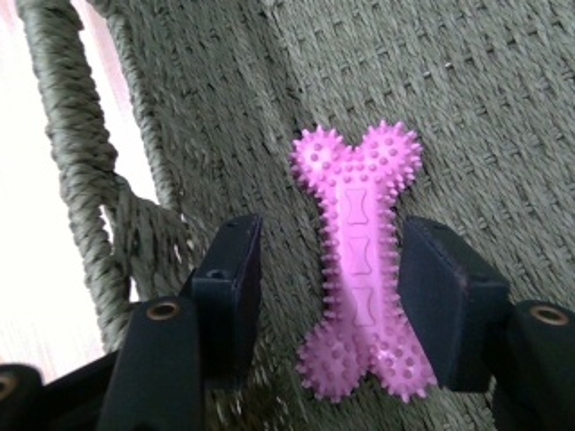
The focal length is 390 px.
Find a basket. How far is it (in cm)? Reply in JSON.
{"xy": [527, 83], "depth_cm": 18.2}
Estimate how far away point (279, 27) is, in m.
0.210
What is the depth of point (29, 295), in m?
0.225
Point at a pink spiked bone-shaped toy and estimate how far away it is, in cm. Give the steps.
Pixel: (363, 340)
Edge pixels: (353, 148), (367, 370)
Span in the image = sqrt((367 - 353)^2 + (370 - 148)^2) = 222 px
Physical span ≈ 9.0 cm
Depth = focal length * physical span / span in the image = 390 * 9.0 / 222 = 15.8 cm
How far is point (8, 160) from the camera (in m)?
0.240
